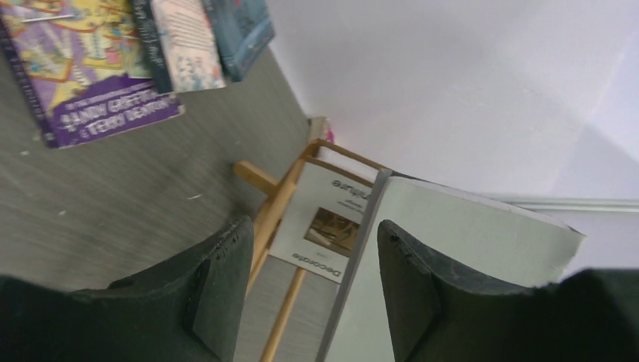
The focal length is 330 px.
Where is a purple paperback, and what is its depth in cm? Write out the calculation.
Position in the image: (74, 56)
Opposite edges: (21, 89), (136, 36)
Apparent size = √((136 − 21)² + (89 − 36)²) = 127 px
Actual size ≈ 10.9 cm
Distance from the camera = focal length × actual size ÷ apparent size = 330 × 10.9 ÷ 127 = 28.3 cm
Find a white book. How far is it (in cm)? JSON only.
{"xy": [511, 241], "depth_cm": 24.3}
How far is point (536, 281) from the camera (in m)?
0.250
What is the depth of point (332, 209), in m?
0.425
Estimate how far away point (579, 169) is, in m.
0.787
